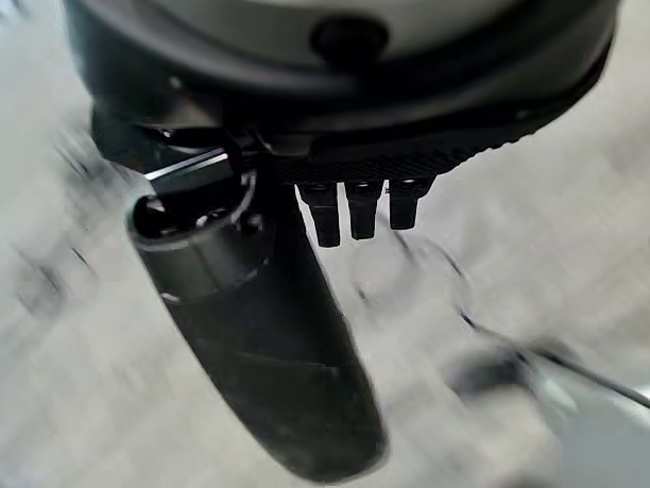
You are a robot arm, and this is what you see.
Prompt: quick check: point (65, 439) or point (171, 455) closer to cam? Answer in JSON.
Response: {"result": "point (171, 455)"}

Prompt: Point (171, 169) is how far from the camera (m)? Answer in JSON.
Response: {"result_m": 0.064}

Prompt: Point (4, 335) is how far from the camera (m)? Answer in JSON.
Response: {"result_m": 1.091}

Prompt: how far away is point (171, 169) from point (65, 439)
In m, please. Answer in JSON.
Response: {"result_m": 1.258}

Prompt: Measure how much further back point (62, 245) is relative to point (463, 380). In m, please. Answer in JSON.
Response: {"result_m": 0.473}

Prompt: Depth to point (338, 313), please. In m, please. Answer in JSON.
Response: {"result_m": 0.096}

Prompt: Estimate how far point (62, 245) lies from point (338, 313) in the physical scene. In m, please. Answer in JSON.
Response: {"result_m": 1.255}

